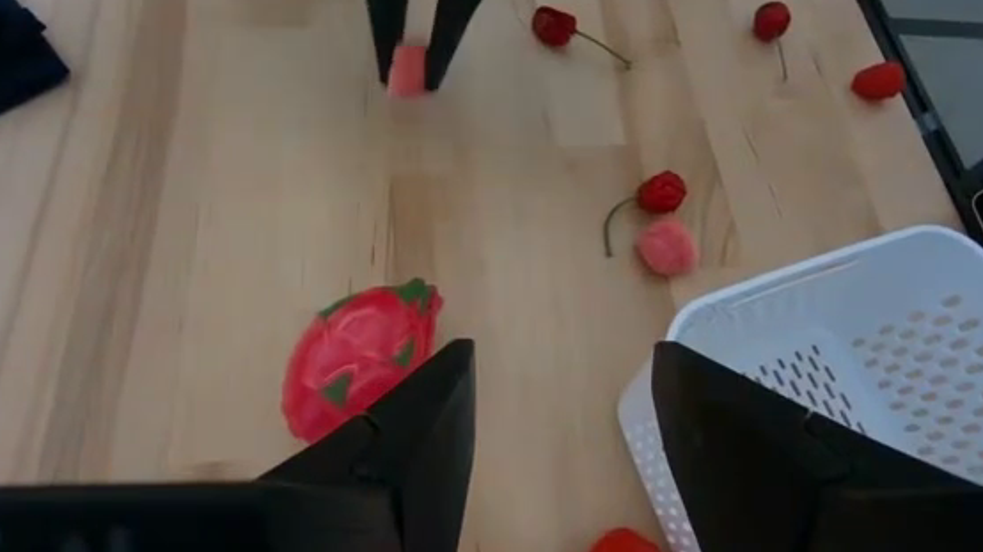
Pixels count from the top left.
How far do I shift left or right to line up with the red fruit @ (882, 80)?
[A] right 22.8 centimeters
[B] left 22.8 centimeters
[A] right 22.8 centimeters
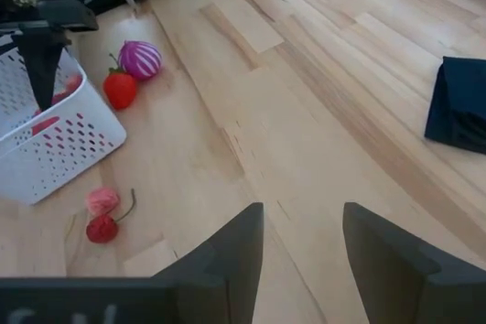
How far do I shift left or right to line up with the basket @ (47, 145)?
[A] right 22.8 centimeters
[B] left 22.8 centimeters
[B] left 22.8 centimeters
